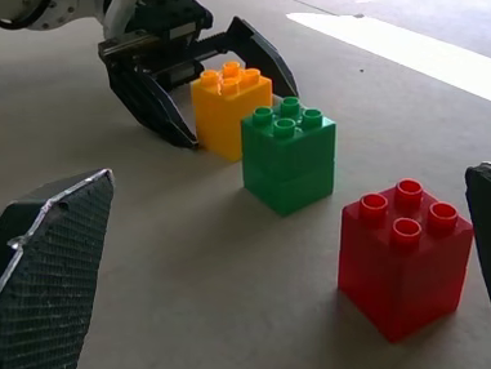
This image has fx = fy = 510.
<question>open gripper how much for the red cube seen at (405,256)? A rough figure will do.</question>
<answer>5 centimetres.</answer>
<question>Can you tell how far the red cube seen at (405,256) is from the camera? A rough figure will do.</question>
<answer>16 centimetres.</answer>
